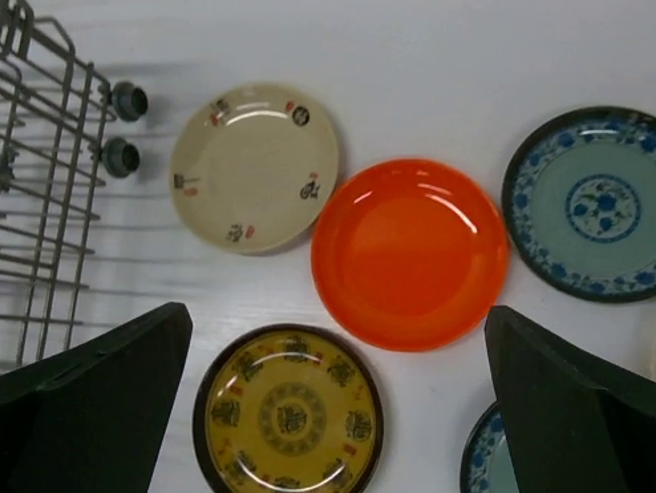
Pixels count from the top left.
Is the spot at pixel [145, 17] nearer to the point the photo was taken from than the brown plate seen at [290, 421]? nope
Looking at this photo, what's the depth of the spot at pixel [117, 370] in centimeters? 10.9 cm
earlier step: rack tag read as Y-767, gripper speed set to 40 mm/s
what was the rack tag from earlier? the rack tag was read as Y-767.
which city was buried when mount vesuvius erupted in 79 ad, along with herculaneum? pompeii
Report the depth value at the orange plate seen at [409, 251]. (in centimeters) 41.2 cm
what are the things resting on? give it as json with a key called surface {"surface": "smooth white or pale grey surface"}
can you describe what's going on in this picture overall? several round plates in different colours and patterns are laid out on a pale surface, seen from above. a grey wire rack with small wheels is at the upper left, and two dark gripper fingers come in from the lower corners.
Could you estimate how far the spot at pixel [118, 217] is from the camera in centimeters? 48.5 cm
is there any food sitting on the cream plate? no, it's empty
